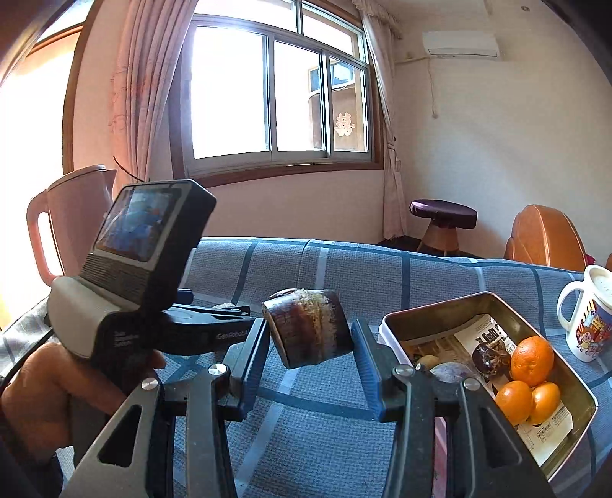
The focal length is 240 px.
### distance from camera to the surface at (157, 254) (cm)? Format: JSON
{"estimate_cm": 10.0}

### The surface at (215, 349) or the surface at (348, 206): which one is farther away from the camera? Format: JSON
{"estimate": "surface at (348, 206)"}

### What is the distance between the camera and the surface at (451, 178) (cm)? Format: JSON
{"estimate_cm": 188.2}

### Roughly how far is the surface at (348, 206) from the surface at (157, 254) in the actual scene (cm)? Format: JSON
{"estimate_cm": 185.4}

